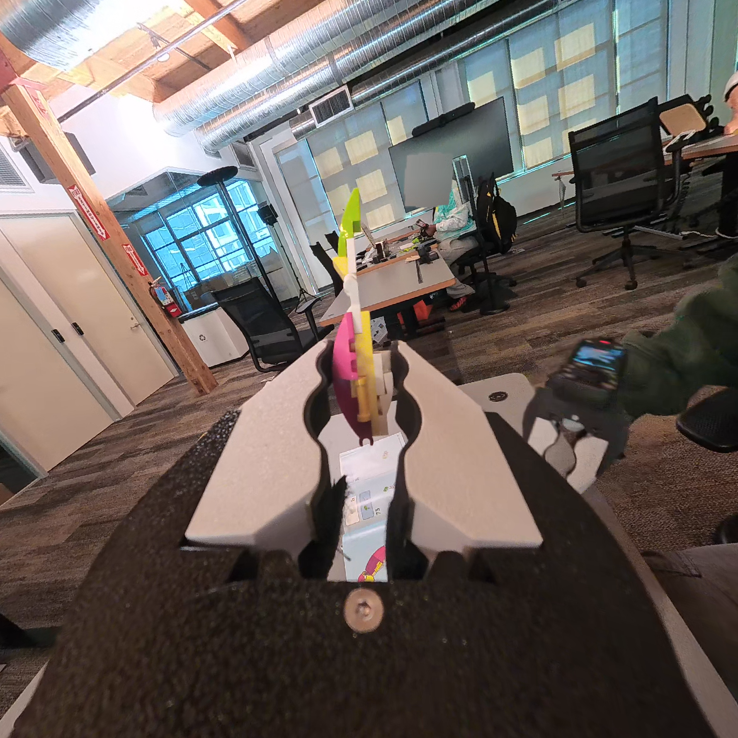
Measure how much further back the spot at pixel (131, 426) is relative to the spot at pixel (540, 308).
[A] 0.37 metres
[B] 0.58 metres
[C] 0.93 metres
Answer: C
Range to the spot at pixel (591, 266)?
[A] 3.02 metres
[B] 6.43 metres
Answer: A
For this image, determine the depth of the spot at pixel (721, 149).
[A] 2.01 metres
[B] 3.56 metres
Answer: A
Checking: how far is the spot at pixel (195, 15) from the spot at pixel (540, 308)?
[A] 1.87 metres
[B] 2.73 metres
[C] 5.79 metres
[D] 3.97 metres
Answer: D
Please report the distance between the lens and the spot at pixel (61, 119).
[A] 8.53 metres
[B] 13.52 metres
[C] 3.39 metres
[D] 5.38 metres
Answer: C
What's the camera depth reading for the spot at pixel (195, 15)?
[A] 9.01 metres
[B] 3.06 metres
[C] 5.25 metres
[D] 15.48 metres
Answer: B
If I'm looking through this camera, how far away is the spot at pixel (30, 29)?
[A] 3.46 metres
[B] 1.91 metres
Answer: B
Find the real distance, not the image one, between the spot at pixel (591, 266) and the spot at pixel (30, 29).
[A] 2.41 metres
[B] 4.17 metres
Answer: B
